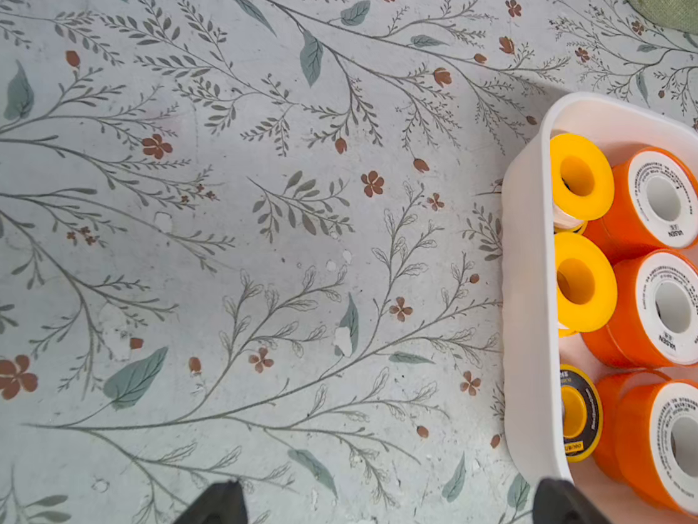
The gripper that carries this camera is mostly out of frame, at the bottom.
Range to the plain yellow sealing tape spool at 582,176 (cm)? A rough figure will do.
roughly 29 cm
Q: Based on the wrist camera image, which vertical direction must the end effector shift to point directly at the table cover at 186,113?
up
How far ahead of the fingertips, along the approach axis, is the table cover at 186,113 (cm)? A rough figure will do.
roughly 20 cm
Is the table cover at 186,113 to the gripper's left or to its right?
left
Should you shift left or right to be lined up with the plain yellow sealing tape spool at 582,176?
right
